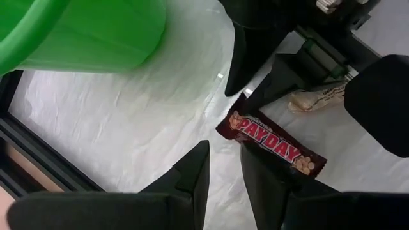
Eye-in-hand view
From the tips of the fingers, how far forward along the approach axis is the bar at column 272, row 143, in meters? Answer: 0.073 meters.
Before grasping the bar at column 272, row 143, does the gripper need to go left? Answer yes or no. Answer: No.
